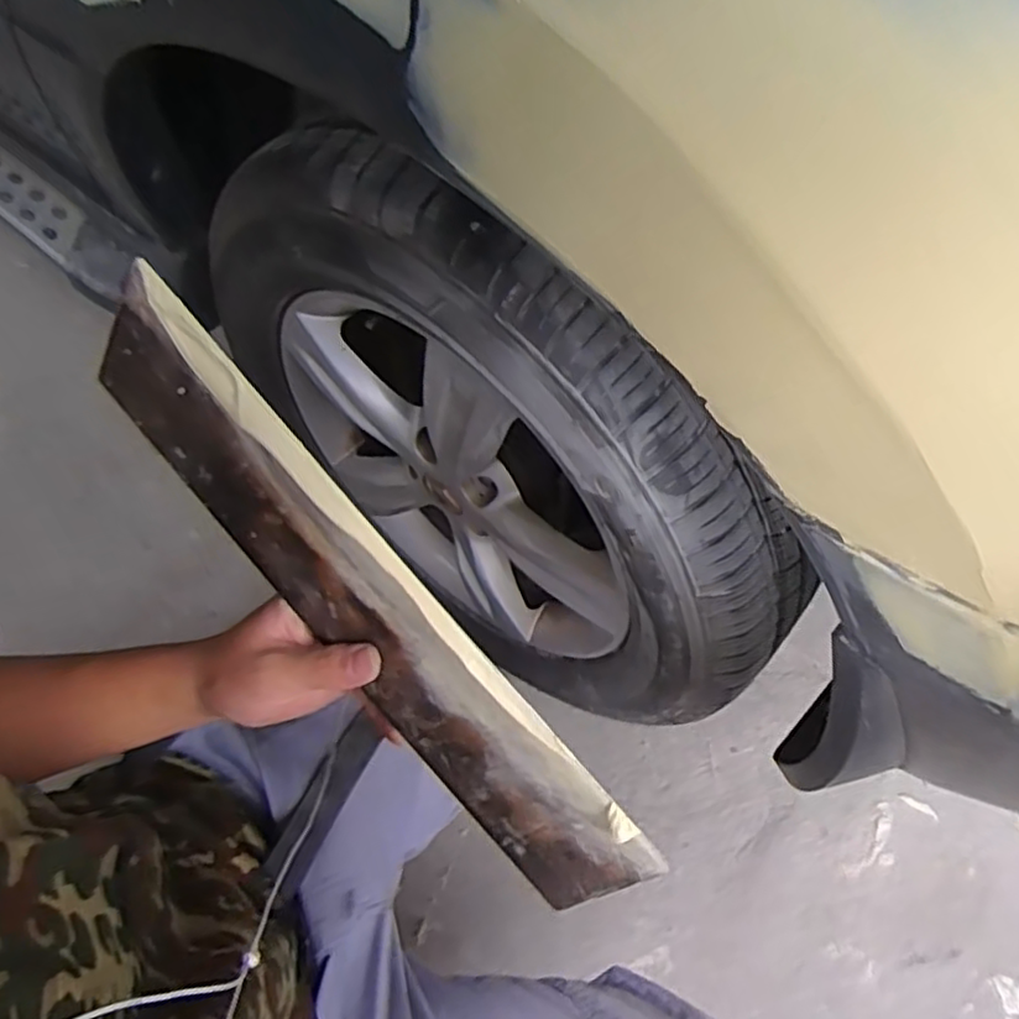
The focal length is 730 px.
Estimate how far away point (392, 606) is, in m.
0.354
